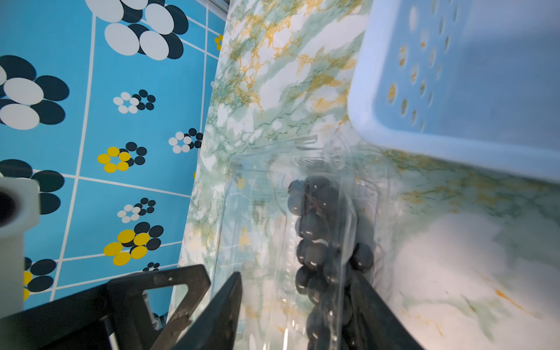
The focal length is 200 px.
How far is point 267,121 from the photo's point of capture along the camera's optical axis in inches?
10.15

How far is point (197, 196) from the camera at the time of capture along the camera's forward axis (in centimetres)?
38.2

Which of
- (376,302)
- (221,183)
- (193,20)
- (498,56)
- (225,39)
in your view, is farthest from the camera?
(193,20)

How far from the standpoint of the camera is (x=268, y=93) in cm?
26.3

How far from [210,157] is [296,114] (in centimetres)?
21.6

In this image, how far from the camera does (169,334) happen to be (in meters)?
0.127

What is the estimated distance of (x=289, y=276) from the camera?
0.194 m

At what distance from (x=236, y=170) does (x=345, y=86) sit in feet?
0.607

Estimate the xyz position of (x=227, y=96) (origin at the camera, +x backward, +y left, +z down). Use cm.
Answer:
(-34.6, 11.2, -12.5)

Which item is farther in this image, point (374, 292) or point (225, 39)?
point (225, 39)

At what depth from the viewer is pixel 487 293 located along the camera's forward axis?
106 millimetres

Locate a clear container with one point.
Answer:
(251,212)

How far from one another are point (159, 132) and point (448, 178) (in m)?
0.481

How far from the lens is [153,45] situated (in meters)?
0.373

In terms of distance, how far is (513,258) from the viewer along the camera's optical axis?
0.332ft

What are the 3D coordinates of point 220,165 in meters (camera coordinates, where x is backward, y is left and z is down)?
(-0.334, 0.121, -0.010)

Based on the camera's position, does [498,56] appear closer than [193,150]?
Yes

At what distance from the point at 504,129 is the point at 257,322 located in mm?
263
